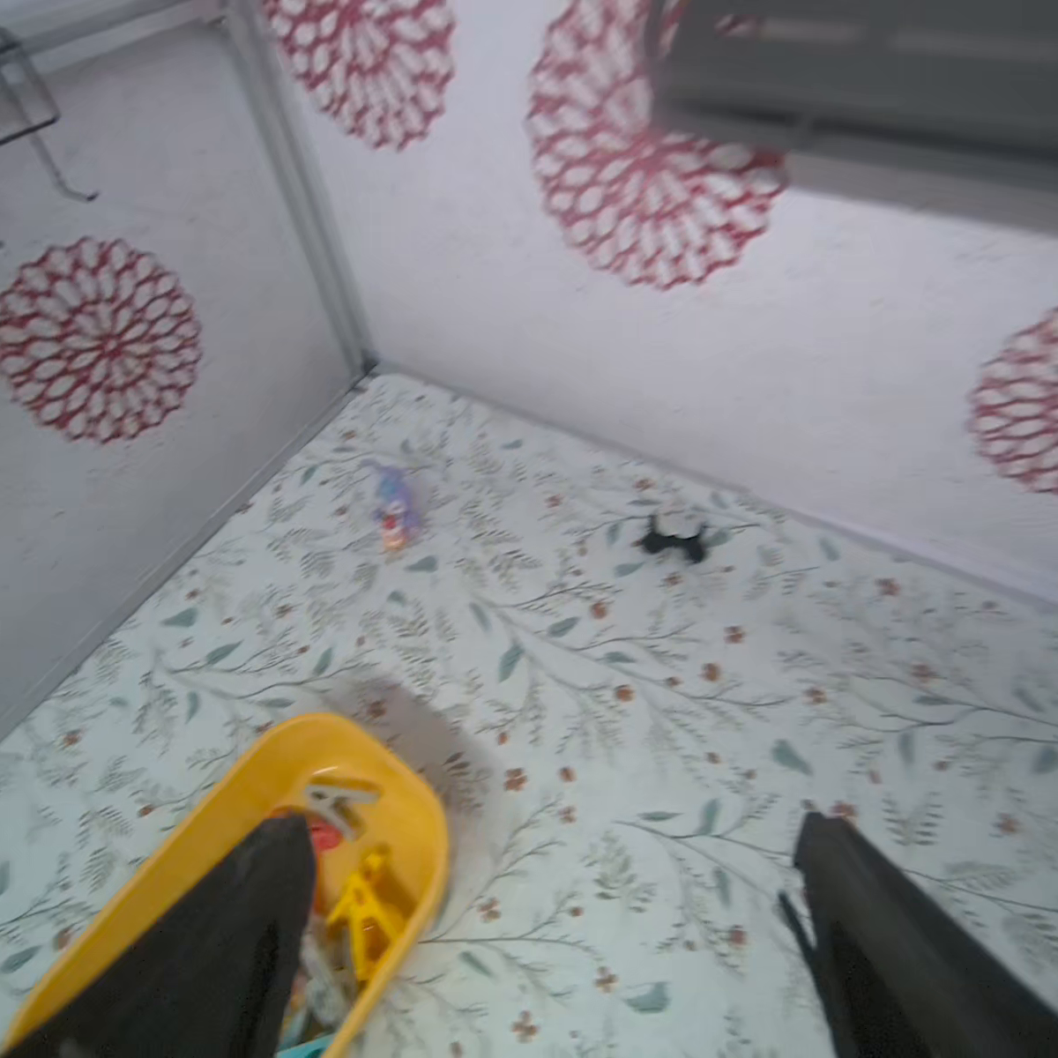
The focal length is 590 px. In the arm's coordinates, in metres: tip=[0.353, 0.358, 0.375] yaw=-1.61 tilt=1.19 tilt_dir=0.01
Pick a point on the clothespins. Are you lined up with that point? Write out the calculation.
Clothespins: pixel (367, 905)
Going straight down, the gripper lands at: (616, 1021)
Error right in the picture ≈ -0.159 m
Error up in the picture ≈ 0.054 m
Picture right, in the arm's axes = (cos(yaw), sin(yaw)) = (cos(-1.61), sin(-1.61)) = (-0.039, -0.999)
Picture up, in the arm's axes = (-sin(yaw), cos(yaw)) = (0.999, -0.039)
Move = error right × picture right + error up × picture up = -0.159 × (-0.039, -0.999) + 0.054 × (0.999, -0.039) = (0.060, 0.157) m
Target = tip + move = (0.353, 0.358) + (0.060, 0.157) = (0.413, 0.515) m
Distance to move = √(0.060² + 0.157²) = 0.168 m
Lined up (within 0.02 m)? 0.168 ≥ 0.02, so no
